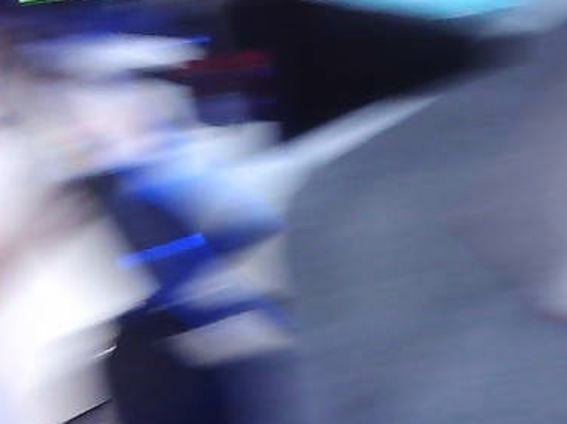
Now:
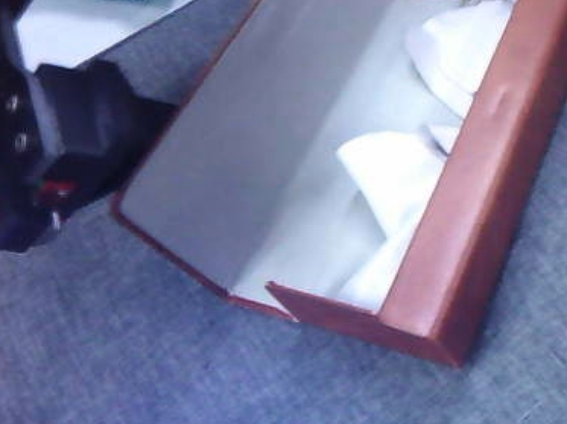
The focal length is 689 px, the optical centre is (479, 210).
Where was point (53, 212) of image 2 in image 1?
moved
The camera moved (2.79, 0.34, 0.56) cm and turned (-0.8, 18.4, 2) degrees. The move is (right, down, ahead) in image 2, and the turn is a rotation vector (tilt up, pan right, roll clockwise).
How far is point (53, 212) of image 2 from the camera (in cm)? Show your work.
Match in image 1: it moved, so can't triangulate
Depth by eye ≈ 18.9 cm
